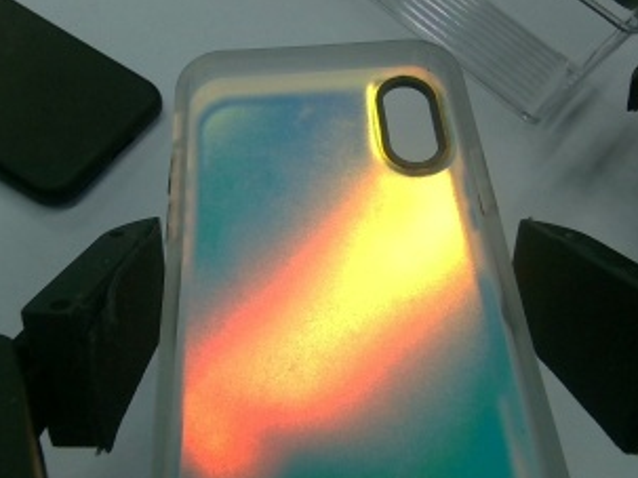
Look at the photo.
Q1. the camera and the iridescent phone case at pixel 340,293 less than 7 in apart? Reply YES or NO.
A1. YES

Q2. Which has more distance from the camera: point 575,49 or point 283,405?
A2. point 575,49

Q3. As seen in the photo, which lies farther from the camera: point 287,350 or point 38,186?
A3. point 38,186

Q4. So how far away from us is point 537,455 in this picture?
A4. 3.0 in

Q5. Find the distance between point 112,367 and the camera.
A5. 2.8 in

